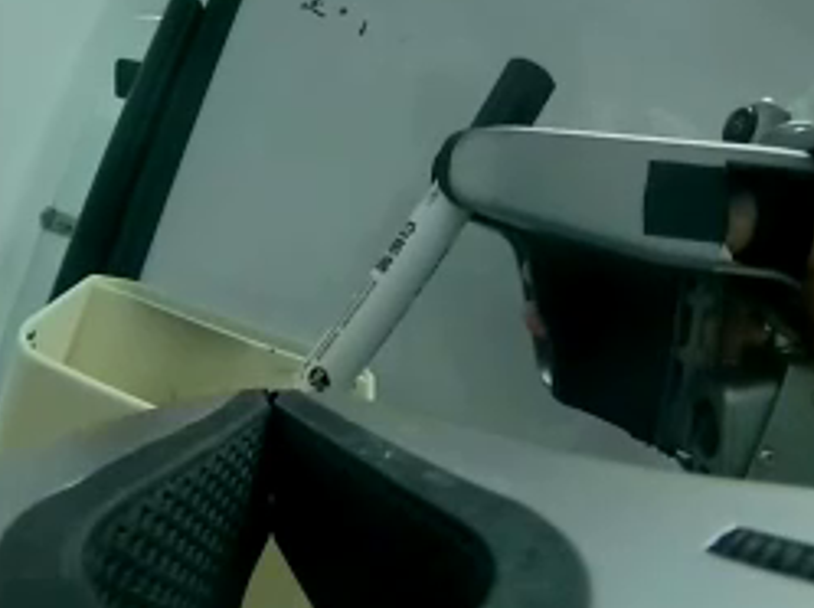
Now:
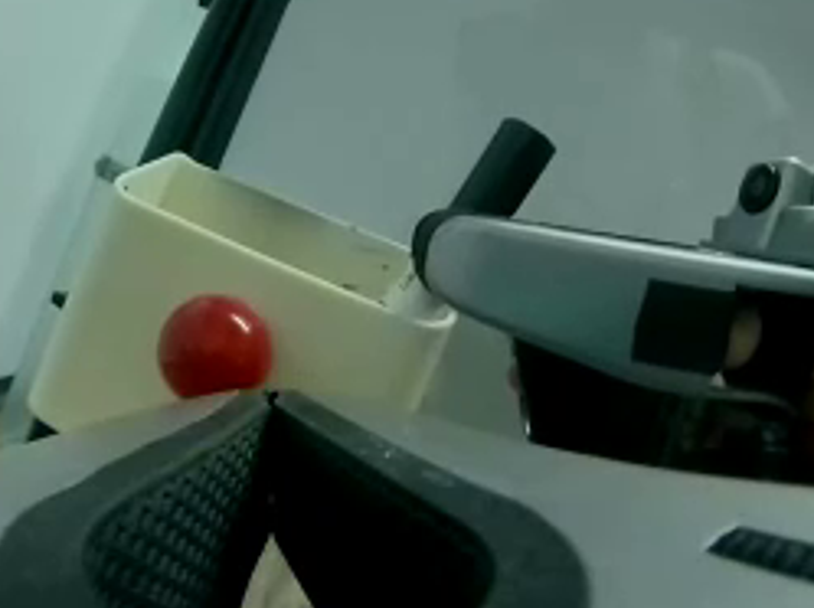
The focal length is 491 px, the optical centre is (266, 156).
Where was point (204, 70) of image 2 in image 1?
[122, 167]
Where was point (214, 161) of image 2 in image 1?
[136, 266]
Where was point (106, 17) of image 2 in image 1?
[43, 67]
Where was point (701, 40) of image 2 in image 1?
[628, 98]
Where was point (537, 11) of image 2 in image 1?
[460, 84]
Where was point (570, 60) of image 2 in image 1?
hidden
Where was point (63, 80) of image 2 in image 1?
[2, 133]
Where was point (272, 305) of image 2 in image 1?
hidden
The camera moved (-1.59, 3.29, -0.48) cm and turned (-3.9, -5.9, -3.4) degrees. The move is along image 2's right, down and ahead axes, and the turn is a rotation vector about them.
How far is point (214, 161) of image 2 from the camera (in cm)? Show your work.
Same point in image 1: (136, 266)
Lens distortion: small
With the camera's turn undone = (136, 266) rotated by (3.9, 5.9, 3.4) degrees = (185, 223)
Shift in y = 223 - 161 = 62 px
Pixels from centre = 223 - 156 = 67 px
Depth = (focal length * move down - pixels from centre * move ahead) / shift = (491 * 3.29 - 67 * (-0.48)) / 62 = (1615.39 - (-32.16)) / 62 = 1647.55 / 62 = 26.6 cm
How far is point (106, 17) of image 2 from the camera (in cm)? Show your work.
Same point in image 1: (43, 67)
Lens distortion: too large to triangulate
Estimated depth ~ 173.7 cm
